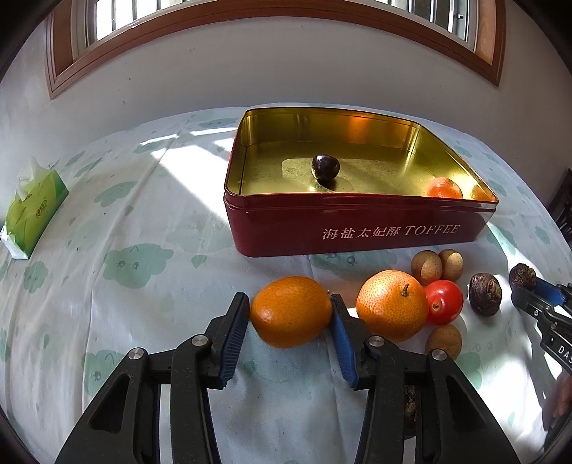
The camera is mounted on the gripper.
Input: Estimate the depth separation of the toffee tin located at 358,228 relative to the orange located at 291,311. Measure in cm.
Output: About 4.1 centimetres.
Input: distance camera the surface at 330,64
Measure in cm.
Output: About 40.8 centimetres.
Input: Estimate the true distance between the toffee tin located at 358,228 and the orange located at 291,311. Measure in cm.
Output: About 7.1 centimetres.
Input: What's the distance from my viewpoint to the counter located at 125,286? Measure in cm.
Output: About 12.8 centimetres.
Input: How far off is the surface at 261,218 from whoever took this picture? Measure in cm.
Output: About 12.2 centimetres.
